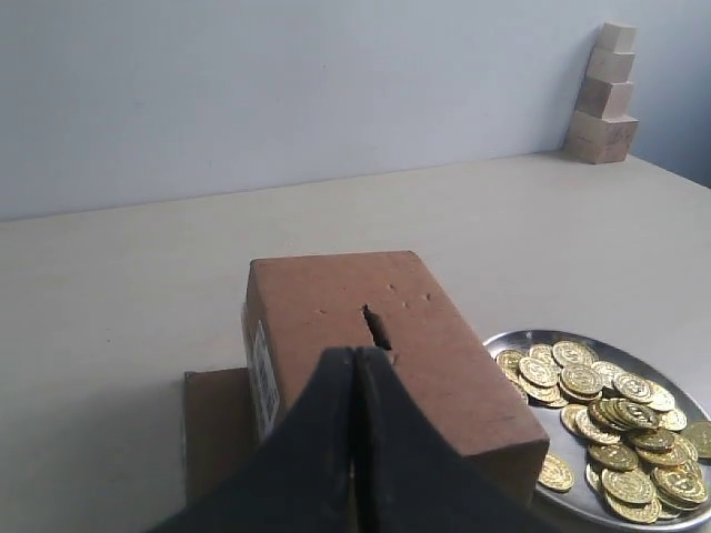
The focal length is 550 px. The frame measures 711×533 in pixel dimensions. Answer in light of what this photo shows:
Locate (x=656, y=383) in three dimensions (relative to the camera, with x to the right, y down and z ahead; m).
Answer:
(0.264, 0.124, 0.482)

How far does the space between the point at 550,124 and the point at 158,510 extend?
87.4 cm

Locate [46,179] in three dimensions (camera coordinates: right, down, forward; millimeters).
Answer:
(-338, -69, 607)

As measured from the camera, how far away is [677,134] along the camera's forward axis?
1205mm

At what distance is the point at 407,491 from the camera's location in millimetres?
66

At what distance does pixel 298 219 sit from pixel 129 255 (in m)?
0.203

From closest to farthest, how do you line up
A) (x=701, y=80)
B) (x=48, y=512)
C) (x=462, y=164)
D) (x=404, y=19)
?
(x=48, y=512)
(x=404, y=19)
(x=462, y=164)
(x=701, y=80)

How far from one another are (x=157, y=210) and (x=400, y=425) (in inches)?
24.96

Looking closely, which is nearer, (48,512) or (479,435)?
(479,435)

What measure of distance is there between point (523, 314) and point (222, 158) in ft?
1.342

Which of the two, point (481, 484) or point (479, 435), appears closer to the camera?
point (481, 484)

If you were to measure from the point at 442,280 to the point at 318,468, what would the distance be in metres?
0.541

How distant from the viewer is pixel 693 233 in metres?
0.778

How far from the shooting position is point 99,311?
49.6 cm

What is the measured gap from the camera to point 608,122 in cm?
94.1

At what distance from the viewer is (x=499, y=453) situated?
281 mm

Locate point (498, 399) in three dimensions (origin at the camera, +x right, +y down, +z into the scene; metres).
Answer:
(0.082, 0.089, 0.309)

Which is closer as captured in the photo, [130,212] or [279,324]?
[279,324]

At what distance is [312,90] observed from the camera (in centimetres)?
71.1

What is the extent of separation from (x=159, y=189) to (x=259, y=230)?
0.455 feet

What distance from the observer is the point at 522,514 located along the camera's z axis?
6.2 centimetres

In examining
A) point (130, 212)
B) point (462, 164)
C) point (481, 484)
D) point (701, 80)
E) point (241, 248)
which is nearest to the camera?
point (481, 484)

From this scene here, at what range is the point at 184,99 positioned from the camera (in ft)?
2.088
